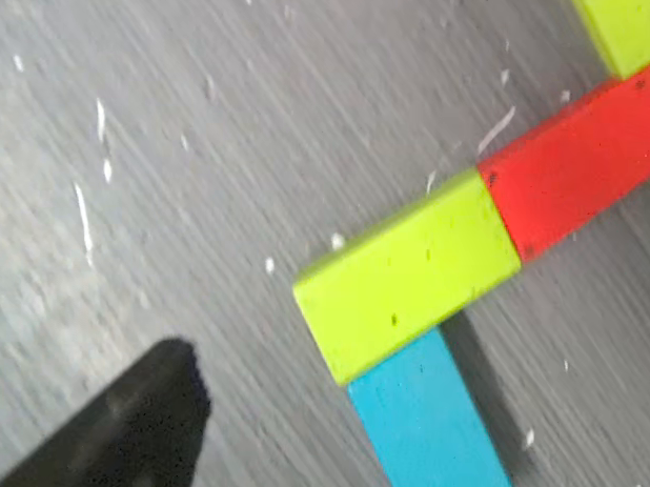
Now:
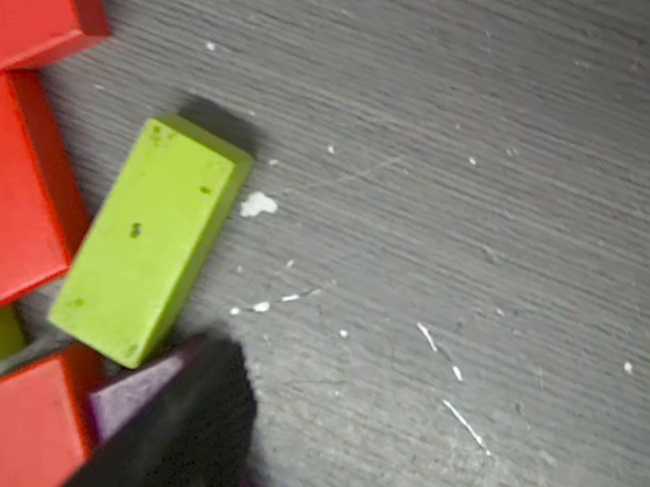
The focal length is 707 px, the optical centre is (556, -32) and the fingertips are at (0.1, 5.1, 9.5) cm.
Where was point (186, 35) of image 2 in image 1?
out of view
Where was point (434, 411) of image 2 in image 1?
[60, 191]
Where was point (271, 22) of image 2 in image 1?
out of view
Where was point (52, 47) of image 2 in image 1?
out of view
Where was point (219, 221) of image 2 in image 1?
out of view
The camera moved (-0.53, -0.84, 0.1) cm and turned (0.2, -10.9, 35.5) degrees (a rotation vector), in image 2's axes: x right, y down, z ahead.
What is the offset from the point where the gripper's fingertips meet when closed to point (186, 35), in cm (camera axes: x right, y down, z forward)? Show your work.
In image 1: out of view, so can't triangulate
Depth ≈ 23.1 cm
Right of the camera ≈ -12.1 cm
Down from the camera ≈ 2.0 cm
Offset = (right, down, depth) - fingertips = (-12.1, 2.0, 23.1) - (0.1, 5.1, 9.5) = (-12.2, -3.1, 13.6) cm
Between the fingers? no
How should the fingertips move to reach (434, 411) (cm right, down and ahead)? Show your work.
In image 1: (60, 191)
Lens distortion: small, but non-square pixels can throw off triangulation
Depth ≈ 21.4 cm
Right of the camera ≈ -3.7 cm
Down from the camera ≈ 12.5 cm
Offset = (right, down, depth) - fingertips = (-3.7, 12.5, 21.4) - (0.1, 5.1, 9.5) = (-3.8, 7.4, 11.9) cm
Between the fingers? no
